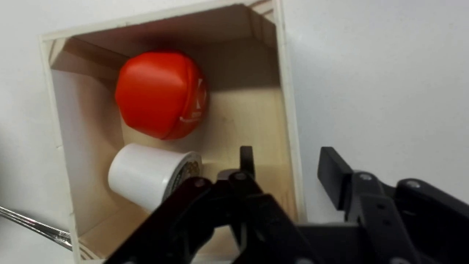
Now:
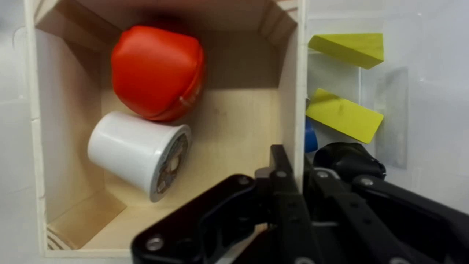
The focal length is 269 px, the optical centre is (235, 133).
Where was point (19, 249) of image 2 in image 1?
out of view
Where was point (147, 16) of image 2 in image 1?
moved
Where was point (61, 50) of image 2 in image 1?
moved
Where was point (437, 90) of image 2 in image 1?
out of view
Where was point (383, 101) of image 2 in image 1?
out of view
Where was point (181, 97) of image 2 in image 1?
moved
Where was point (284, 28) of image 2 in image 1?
moved
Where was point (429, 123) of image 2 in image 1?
out of view
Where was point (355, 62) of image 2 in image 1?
out of view
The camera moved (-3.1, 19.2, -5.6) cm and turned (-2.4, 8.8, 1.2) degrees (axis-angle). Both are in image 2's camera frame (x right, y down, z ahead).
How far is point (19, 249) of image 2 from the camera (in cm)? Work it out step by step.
In image 1: out of view, so can't triangulate
Depth by eye ≈ 29.1 cm
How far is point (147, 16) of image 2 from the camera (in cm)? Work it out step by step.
In image 1: it moved, so can't triangulate
Depth by eye ≈ 15.0 cm
